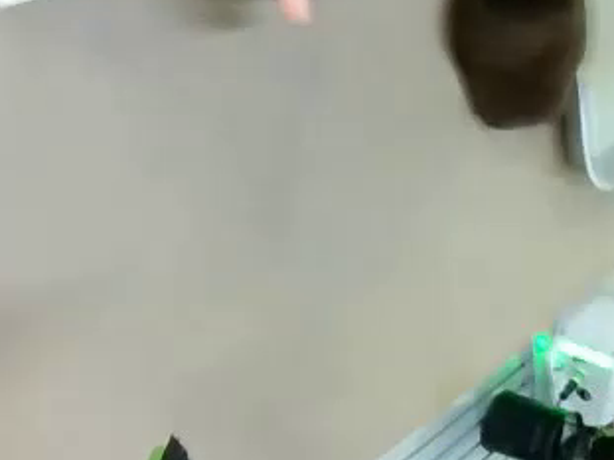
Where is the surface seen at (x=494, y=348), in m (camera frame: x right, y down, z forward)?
(0.151, 0.096, 0.560)

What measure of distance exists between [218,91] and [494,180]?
0.25 metres

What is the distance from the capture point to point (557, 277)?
60.9cm

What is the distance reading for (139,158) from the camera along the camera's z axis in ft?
1.10

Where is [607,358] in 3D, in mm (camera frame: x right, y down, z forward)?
(378, 164, 843)

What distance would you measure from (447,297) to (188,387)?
0.21m

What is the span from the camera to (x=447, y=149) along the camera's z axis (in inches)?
19.08

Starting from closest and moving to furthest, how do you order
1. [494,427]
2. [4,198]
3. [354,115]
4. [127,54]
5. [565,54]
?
[4,198]
[127,54]
[354,115]
[565,54]
[494,427]

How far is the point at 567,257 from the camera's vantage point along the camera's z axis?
2.024ft

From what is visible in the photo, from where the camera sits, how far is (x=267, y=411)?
411mm

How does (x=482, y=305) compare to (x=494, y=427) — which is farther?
(x=494, y=427)

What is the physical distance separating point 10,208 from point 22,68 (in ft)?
0.20

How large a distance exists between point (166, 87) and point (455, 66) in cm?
22.4

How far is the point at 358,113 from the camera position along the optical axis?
42.5 cm

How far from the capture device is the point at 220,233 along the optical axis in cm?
37.4

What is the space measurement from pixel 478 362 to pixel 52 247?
356 millimetres

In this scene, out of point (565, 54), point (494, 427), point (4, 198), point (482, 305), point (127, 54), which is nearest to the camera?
point (4, 198)

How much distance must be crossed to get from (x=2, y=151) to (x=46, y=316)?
0.08 m

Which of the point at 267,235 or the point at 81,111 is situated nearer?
the point at 81,111

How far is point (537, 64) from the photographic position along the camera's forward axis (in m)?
0.47

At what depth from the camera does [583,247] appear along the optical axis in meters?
0.64

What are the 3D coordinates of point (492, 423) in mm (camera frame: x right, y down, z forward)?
(219, 231, 811)

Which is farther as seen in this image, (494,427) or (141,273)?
(494,427)
